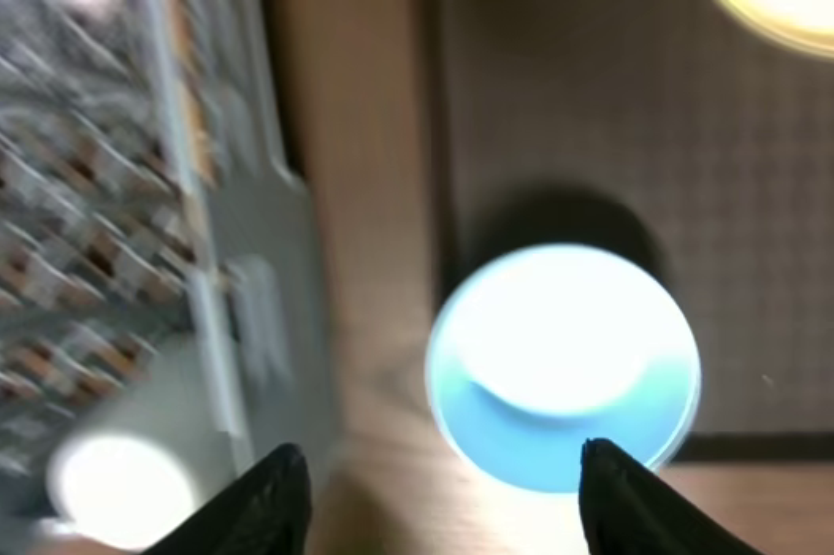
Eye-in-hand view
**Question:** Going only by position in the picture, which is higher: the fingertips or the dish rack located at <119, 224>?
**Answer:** The dish rack located at <119, 224> is higher in the picture.

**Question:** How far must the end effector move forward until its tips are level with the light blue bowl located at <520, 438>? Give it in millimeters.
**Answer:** 137 mm in the pointing direction.

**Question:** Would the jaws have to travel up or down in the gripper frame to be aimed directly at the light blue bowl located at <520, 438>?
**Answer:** Shift down.

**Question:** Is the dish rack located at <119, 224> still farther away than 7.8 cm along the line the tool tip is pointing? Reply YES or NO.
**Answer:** YES.

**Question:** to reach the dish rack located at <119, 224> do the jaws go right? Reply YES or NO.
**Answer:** NO.

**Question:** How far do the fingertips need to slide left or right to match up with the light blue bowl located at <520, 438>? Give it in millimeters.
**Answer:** Just about 45 mm right.

